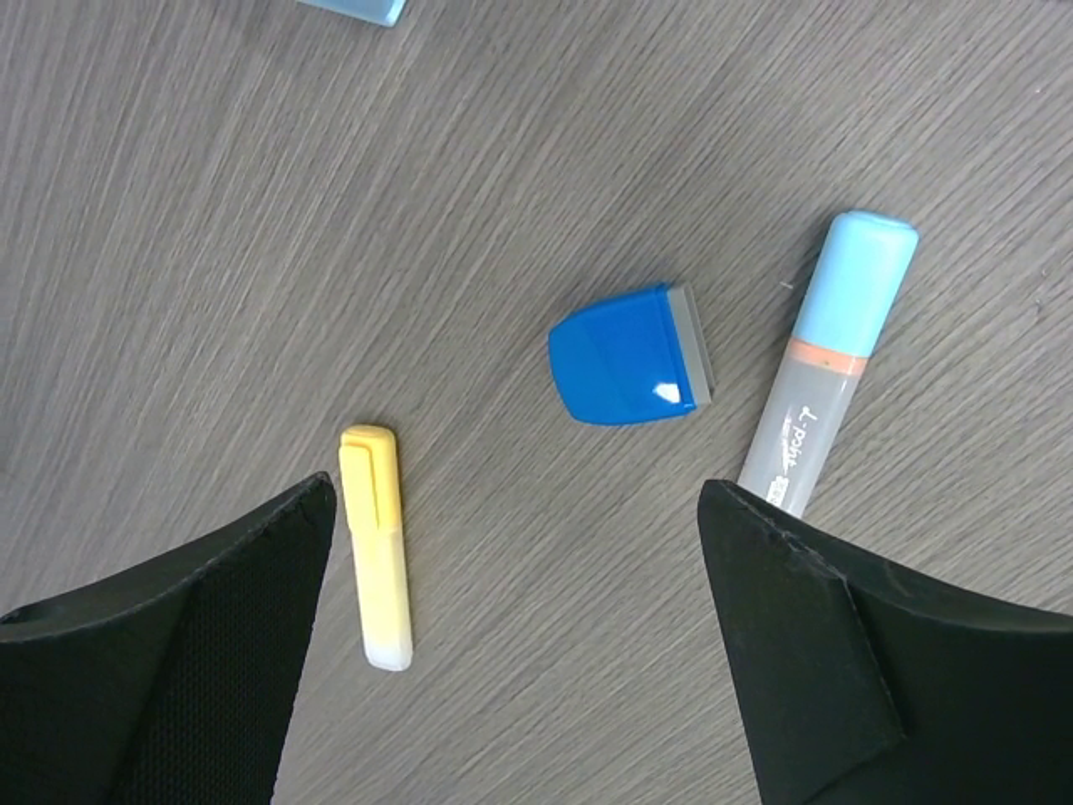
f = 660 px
How much jaw opening does the yellow marker require? Answer in cm. A rough figure will do. Format: JSON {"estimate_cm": 2}
